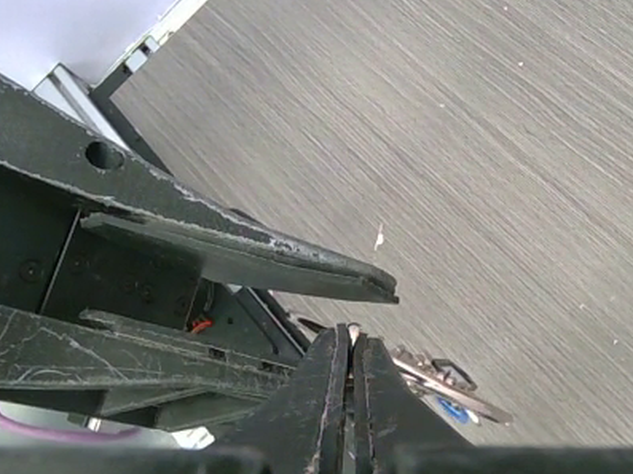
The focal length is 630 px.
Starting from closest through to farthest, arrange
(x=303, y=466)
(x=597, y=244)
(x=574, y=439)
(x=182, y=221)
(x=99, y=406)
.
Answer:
(x=303, y=466)
(x=182, y=221)
(x=99, y=406)
(x=574, y=439)
(x=597, y=244)

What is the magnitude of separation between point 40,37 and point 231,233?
596mm

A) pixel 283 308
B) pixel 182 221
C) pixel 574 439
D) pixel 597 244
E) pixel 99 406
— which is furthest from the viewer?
pixel 283 308

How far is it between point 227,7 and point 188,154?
15.6 cm

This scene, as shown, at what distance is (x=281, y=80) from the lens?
1.949 feet

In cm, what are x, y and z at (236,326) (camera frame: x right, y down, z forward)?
(-6.6, 7.5, 52.8)

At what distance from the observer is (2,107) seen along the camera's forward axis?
152 millimetres

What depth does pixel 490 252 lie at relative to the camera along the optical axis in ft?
1.580

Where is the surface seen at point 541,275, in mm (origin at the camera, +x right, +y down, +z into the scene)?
(171, 29, 463)

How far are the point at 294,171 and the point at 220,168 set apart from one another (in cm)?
7.4

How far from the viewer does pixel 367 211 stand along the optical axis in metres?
0.527

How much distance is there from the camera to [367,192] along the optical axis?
1.745 ft

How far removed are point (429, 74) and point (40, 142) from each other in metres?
0.438

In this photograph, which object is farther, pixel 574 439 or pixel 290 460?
pixel 574 439

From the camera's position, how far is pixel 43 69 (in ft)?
2.264

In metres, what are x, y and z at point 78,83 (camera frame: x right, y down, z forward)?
(-0.252, -0.162, 0.692)

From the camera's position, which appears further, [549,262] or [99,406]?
[549,262]

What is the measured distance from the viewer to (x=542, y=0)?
527 mm

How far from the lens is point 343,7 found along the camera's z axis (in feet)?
1.946

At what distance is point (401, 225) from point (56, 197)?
37.6 centimetres

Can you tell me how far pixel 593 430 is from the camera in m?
0.420

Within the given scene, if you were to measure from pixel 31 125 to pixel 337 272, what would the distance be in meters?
0.084
